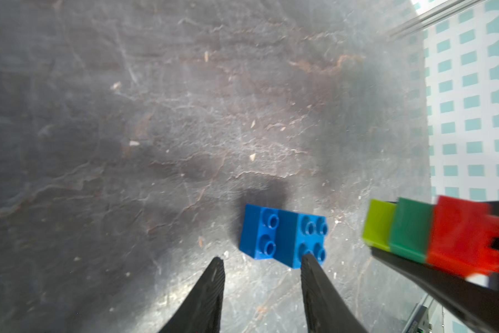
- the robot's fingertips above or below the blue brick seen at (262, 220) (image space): below
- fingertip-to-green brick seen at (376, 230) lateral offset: right 3.4 inches
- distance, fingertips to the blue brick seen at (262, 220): 1.3 inches
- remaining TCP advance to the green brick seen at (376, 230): 1.6 inches
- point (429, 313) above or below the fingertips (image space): below
